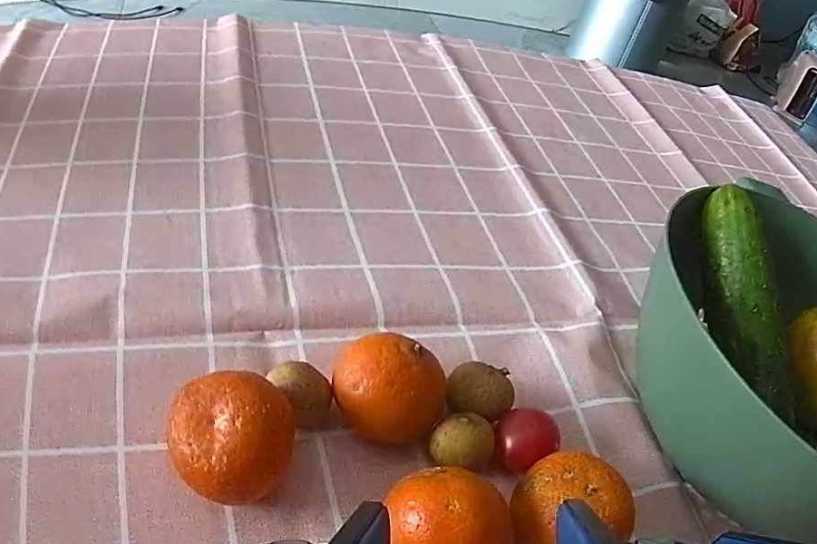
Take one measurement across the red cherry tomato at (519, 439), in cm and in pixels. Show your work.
True size: about 2.7 cm
Edge pixels: (496, 455), (552, 419)
Apparent size = sqrt((552 - 496)^2 + (455 - 419)^2) = 67 px
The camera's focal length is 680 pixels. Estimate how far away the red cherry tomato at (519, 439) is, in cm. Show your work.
Distance from the camera = focal length * true size / apparent size = 680 * 2.7 / 67 = 27.4 cm
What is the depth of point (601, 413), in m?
0.31
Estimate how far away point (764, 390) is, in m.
0.29
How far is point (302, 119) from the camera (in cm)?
40.2
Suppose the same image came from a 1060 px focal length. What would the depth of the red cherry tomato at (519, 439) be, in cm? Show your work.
Distance from the camera = focal length * true size / apparent size = 1060 * 2.7 / 67 = 42.7 cm
